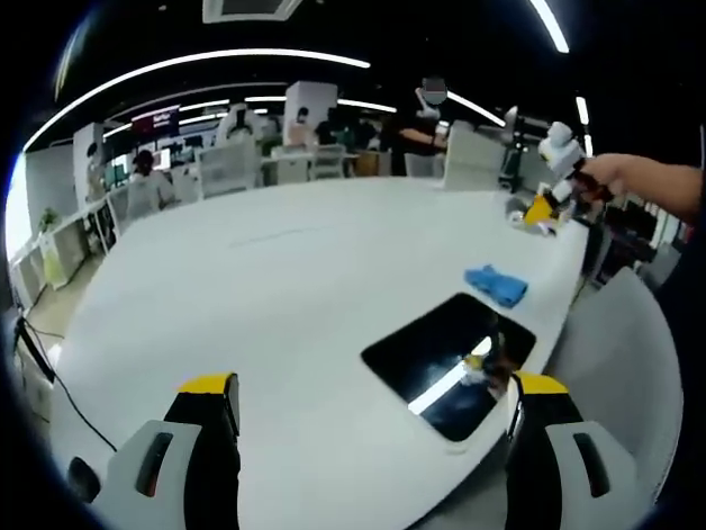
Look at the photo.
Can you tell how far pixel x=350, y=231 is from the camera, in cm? approx. 61.2 cm
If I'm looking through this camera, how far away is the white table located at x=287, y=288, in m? approx. 0.384 m
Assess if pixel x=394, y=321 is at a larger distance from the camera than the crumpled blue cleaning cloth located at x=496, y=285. no
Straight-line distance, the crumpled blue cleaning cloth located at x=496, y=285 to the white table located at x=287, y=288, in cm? approx. 37.4 cm
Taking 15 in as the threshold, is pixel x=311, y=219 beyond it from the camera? yes
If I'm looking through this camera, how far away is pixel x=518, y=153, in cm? approx. 165.2 cm
